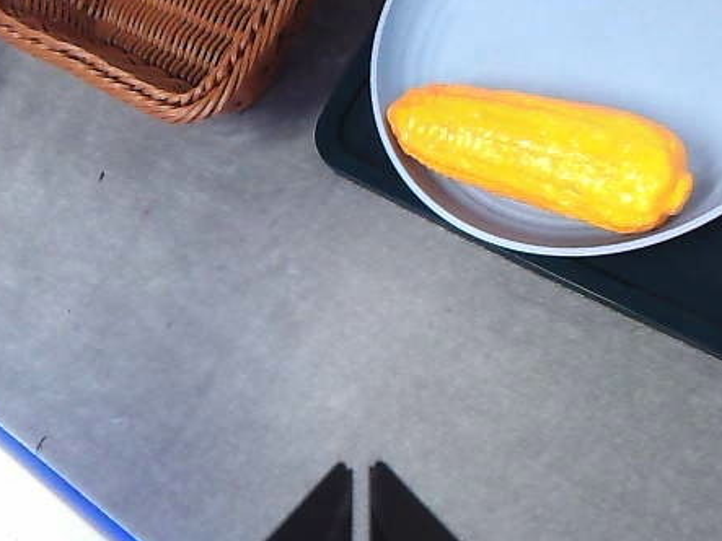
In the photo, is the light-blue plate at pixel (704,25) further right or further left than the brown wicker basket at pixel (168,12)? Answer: Right.
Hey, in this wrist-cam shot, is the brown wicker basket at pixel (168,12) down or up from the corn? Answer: Up.
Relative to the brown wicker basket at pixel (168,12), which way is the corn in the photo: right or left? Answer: Right.
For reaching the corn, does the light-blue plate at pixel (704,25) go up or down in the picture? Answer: Down.
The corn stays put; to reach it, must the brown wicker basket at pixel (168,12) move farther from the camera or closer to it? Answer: Closer.
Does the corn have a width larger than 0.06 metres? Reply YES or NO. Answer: NO.
